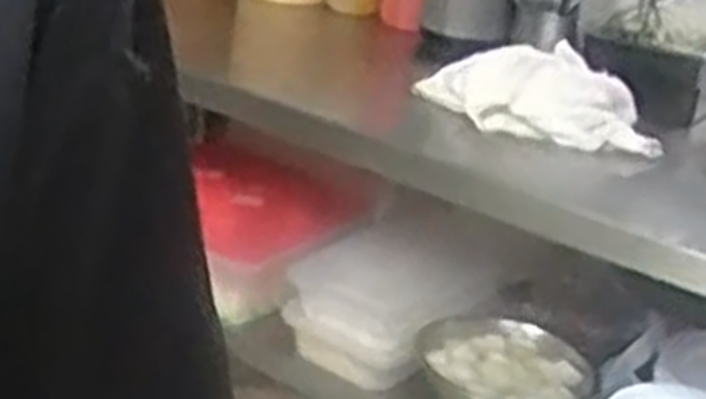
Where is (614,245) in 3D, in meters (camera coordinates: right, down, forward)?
(0.258, 0.045, 1.283)

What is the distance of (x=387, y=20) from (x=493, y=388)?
0.623 meters

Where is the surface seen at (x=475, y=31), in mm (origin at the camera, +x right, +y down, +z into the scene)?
(172, -234, 1810)

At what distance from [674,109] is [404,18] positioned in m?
0.416

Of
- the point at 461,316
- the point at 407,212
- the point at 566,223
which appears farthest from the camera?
the point at 407,212

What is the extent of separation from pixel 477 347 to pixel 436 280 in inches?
4.93

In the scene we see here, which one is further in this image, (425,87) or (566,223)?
(425,87)

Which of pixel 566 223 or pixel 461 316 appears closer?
pixel 566 223

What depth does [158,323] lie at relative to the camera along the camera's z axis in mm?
277

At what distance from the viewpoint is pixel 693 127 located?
1.663 metres

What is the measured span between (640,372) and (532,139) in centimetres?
36.6

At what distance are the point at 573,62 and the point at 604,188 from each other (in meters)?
0.192

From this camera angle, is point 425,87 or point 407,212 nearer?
point 425,87

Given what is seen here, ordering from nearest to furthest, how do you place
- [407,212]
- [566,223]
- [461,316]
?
[566,223], [461,316], [407,212]

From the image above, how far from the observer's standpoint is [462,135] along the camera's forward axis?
157.5 centimetres

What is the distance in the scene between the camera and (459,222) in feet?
5.979

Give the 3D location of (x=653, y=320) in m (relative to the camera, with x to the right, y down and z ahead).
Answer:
(0.397, 0.159, 1.721)

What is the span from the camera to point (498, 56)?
5.258 feet

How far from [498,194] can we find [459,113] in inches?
7.95

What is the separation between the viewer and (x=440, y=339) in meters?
1.586

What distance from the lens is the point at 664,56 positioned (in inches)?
66.55

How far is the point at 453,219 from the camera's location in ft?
6.018

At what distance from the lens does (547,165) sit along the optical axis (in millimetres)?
1526
